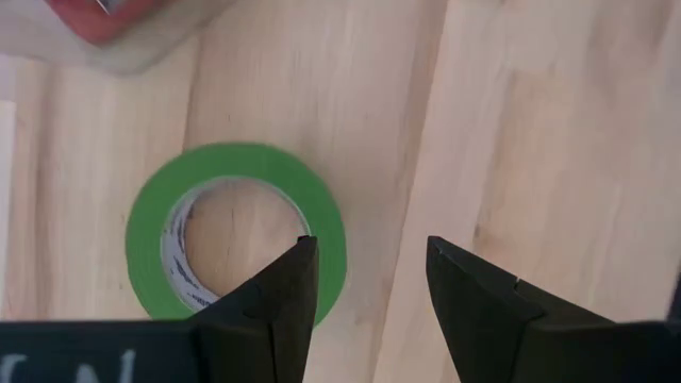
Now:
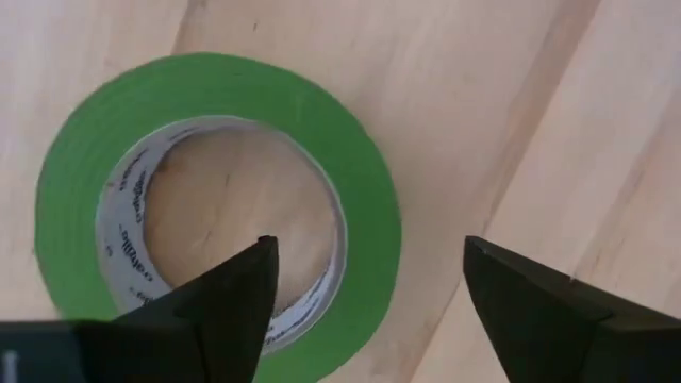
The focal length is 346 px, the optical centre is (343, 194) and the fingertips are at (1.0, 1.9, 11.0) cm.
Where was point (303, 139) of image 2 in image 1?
[272, 180]
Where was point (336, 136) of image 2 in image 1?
[290, 175]
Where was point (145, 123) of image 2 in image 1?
[178, 192]
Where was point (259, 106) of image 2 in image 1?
[241, 168]
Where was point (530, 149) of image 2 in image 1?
[421, 152]
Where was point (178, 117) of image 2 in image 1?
[196, 185]
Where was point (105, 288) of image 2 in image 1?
[174, 295]
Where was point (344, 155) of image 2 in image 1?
[297, 186]
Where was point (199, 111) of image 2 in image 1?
[207, 179]
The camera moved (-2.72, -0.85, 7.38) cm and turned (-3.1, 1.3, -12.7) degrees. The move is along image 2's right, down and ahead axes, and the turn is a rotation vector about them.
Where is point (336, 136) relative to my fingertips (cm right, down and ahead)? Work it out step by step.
In image 1: (290, 175)
Lens distortion: small
Corrected for the turn = (290, 175) rotated by (3.1, -1.3, 12.7) degrees = (289, 144)
Parallax in x = 289 - 336 = -47 px
Pixels from centre = 289 - 343 = -54 px
Depth = (focal length * move right - pixels from centre * move ahead) / parallax = (346 * (-2.72) - (-54) * 7.38) / (-47) = (-941.12 - (-398.52)) / (-47) = -542.6 / (-47) = 11.5 cm
Right of the camera = (x - centre x) * depth / focal length = (336 - 343) * 11.5 / 346 = -0.2 cm
Down from the camera = (y - centre y) * depth / focal length = (136 - 194) * 11.5 / 346 = -1.9 cm
Offset = (right, down, depth) - fingertips = (-0.2, -1.9, 11.5) - (1.0, 1.9, 11.0) = (-1.2, -3.8, 0.5) cm
Between the fingers? no
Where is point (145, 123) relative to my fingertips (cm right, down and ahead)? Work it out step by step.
In image 1: (178, 192)
Lens distortion: small
Corrected for the turn = (178, 192) rotated by (3.1, -1.3, 12.7) degrees = (174, 136)
Parallax in x = 174 - 145 = 29 px
Pixels from centre = 174 - 343 = -169 px
Depth = (focal length * move right - pixels from centre * move ahead) / parallax = (346 * (-2.72) - (-169) * 7.38) / 29 = (-941.12 - (-1247.22)) / 29 = 306.1 / 29 = 10.6 cm
Right of the camera = (x - centre x) * depth / focal length = (145 - 343) * 10.6 / 346 = -6.1 cm
Down from the camera = (y - centre y) * depth / focal length = (123 - 194) * 10.6 / 346 = -2.2 cm
Offset = (right, down, depth) - fingertips = (-6.1, -2.2, 10.6) - (1.0, 1.9, 11.0) = (-7.1, -4.1, -0.4) cm
Between the fingers? no
